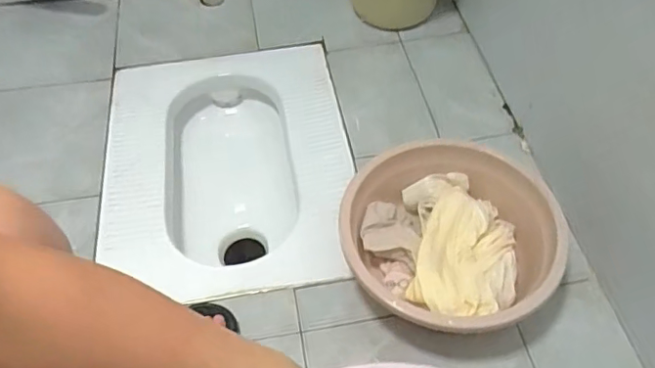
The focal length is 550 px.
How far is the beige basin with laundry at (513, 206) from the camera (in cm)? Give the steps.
Opposite edges: (339, 233), (569, 233)
Physical size ≈ 33.4 cm
Apparent size = 569 − 339 = 230 px
Depth = focal length × physical size / apparent size = 550 × 33.4 / 230 = 79.9 cm
